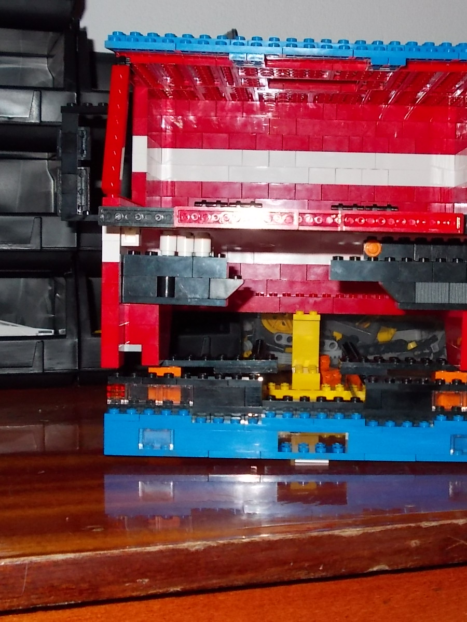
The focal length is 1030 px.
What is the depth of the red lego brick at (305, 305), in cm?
62.4
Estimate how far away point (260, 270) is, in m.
0.621
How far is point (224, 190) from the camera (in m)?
0.618
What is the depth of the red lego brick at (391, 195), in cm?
62.6
